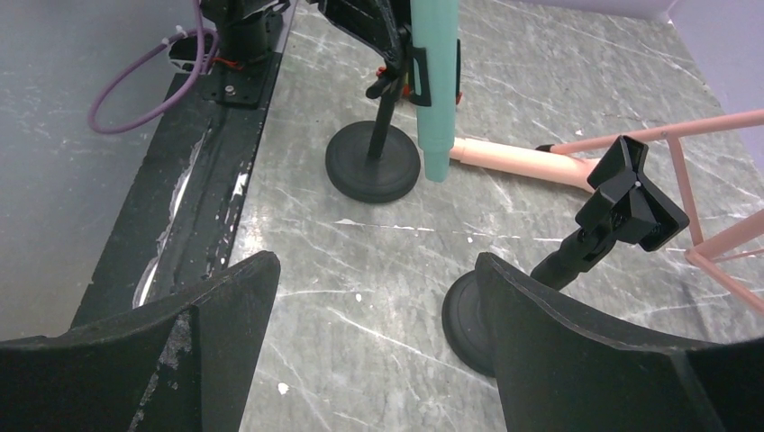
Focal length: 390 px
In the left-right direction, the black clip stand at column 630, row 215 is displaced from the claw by 13 cm to the right.
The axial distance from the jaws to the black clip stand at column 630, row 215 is 5 cm.
